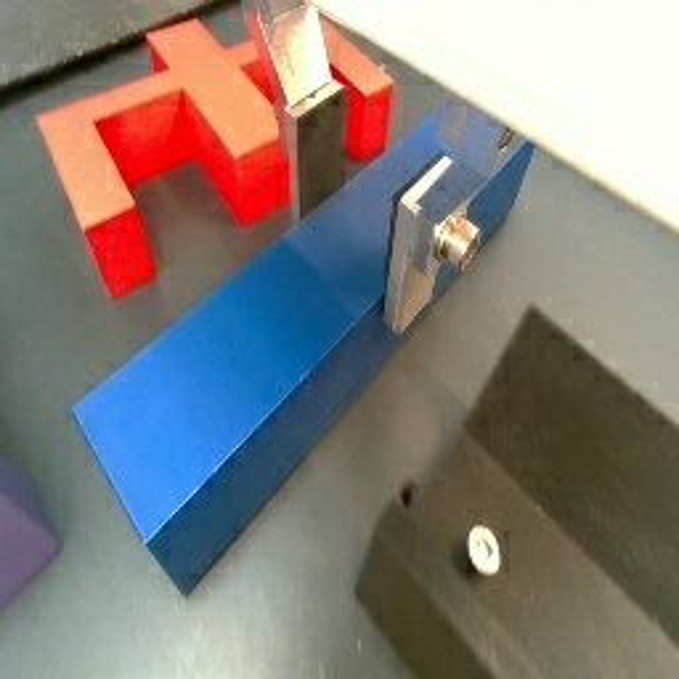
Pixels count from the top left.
Depth of the point at <441, 168> from the viewer?
A: 0.132 m B: 0.273 m C: 0.031 m D: 0.064 m
A
nearer the camera? the point at <582, 515> or the point at <433, 327>
A: the point at <582, 515> B: the point at <433, 327>
A
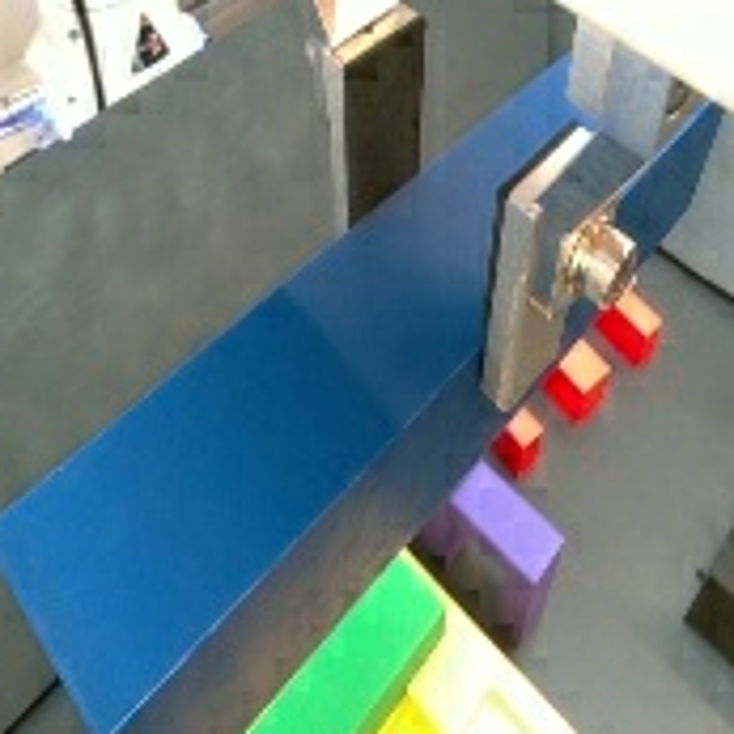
Depth of the point at <23, 265> from the viewer?
A: 0.414 m B: 0.201 m C: 0.047 m D: 0.098 m
A
nearer the camera? the point at <460, 44> or the point at <19, 180>
A: the point at <460, 44> B: the point at <19, 180>
B
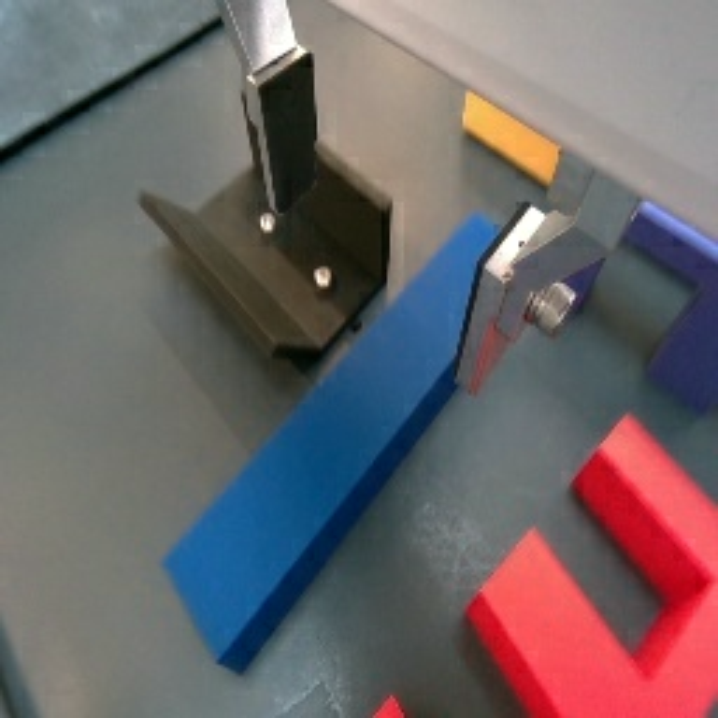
Depth of the point at <573, 472> from the viewer?
A: 0.215 m B: 0.604 m C: 0.360 m D: 0.129 m
A
nearer the camera? the point at <315, 26> or the point at <486, 178>
A: the point at <486, 178> B: the point at <315, 26>
A
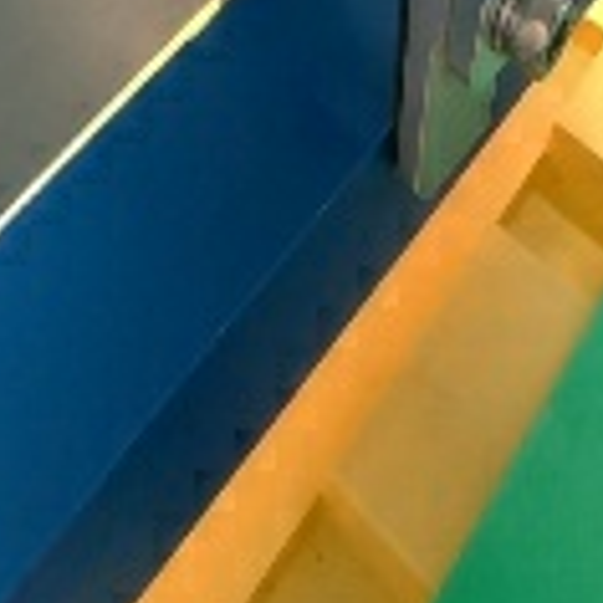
Depth of the point at <518, 181> from the viewer?
A: 0.224 m B: 0.456 m C: 0.110 m D: 0.054 m
A
nearer the camera? the point at <406, 380> or the point at <258, 130>
A: the point at <406, 380> B: the point at <258, 130>
B
